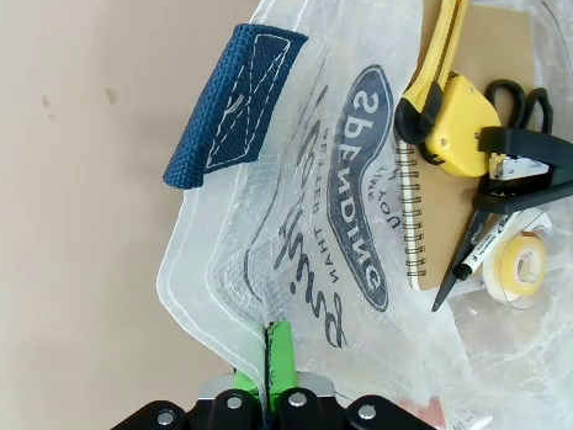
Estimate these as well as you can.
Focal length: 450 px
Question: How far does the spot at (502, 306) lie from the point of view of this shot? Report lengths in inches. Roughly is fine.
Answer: About 12 in.

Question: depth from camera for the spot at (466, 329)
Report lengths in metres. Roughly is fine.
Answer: That's 0.31 m.

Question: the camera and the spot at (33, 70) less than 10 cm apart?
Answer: No.

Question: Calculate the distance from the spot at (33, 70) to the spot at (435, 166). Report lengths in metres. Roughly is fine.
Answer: They're about 0.32 m apart.

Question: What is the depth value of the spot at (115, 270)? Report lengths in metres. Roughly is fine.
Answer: Approximately 0.34 m.

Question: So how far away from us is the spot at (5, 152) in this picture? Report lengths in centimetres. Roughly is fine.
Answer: It's roughly 33 cm from the lens.

